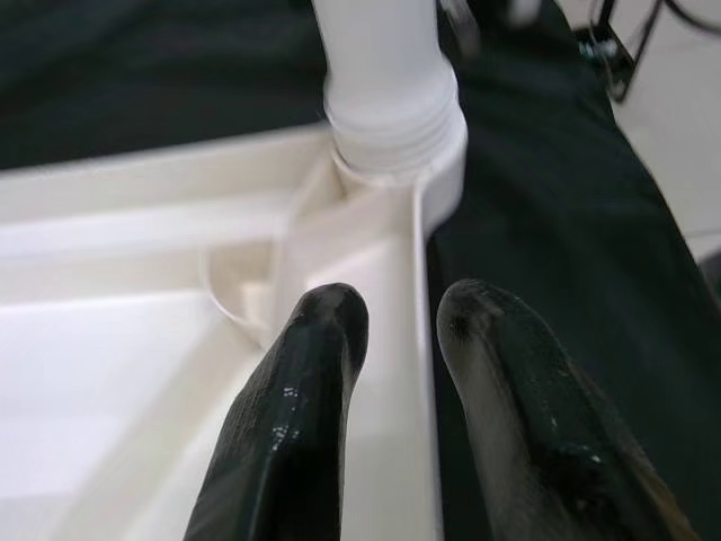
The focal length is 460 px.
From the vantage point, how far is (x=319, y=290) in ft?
0.303

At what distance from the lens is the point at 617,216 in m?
0.193

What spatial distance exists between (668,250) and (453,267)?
0.084 m

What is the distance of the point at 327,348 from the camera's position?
0.236ft

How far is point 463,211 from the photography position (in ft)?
0.708

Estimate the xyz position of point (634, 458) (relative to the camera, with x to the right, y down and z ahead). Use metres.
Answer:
(0.034, 0.023, 0.057)

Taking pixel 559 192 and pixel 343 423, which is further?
pixel 559 192

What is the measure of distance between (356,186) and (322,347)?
0.455 feet

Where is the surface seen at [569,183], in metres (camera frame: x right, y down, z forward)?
(0.095, -0.040, 0.211)

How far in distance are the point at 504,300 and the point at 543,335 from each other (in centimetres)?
1.2

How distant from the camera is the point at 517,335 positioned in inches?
2.74

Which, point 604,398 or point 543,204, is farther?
point 543,204

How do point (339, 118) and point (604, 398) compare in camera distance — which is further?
point (339, 118)

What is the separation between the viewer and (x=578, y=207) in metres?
0.202

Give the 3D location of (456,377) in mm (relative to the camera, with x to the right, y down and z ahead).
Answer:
(18, 21, 89)

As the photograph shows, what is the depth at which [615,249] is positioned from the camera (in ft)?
0.613

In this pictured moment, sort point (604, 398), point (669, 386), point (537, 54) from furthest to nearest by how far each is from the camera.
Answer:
1. point (537, 54)
2. point (669, 386)
3. point (604, 398)

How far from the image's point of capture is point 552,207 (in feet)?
0.679

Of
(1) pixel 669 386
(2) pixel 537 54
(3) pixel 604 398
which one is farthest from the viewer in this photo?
(2) pixel 537 54

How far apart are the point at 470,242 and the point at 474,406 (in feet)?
0.449

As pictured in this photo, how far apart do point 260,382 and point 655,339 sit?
16.2 cm

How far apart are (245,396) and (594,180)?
19.7 cm

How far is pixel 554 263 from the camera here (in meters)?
0.194
